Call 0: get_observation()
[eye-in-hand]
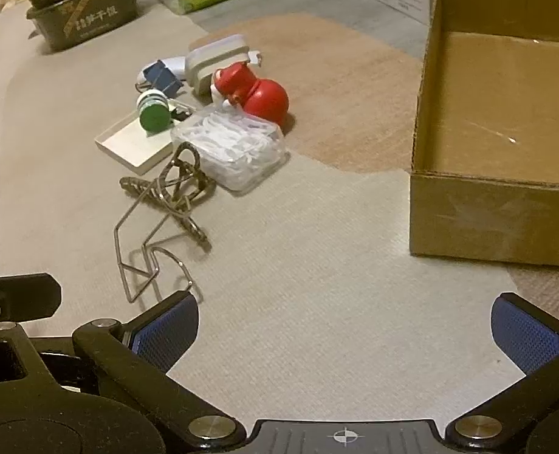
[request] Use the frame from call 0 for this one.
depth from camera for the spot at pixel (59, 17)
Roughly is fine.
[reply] 62 cm
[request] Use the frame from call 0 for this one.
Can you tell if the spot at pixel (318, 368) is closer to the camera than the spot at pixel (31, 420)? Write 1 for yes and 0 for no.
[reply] 0
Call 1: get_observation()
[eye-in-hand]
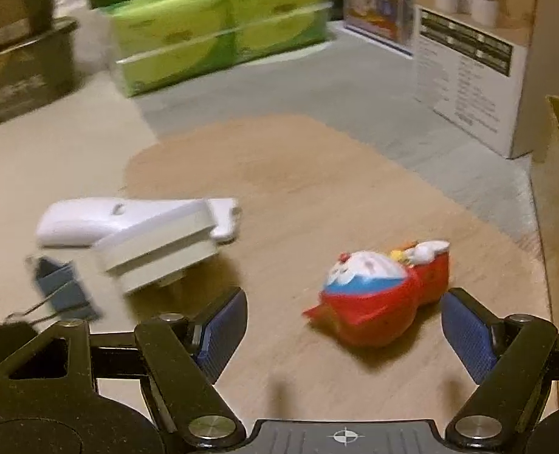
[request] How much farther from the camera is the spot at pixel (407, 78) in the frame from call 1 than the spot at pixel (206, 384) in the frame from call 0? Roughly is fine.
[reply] 20 cm
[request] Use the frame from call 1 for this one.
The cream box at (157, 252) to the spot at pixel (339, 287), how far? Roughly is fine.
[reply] 9 cm
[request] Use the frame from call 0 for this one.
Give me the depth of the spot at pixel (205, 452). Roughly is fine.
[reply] 6 cm
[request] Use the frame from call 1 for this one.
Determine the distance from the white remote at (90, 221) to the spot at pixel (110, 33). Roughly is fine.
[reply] 24 cm
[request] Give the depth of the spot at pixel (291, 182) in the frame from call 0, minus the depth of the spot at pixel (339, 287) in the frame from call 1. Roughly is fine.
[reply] 14 cm
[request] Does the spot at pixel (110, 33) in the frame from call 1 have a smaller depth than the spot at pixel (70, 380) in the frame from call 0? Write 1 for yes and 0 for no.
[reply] 0
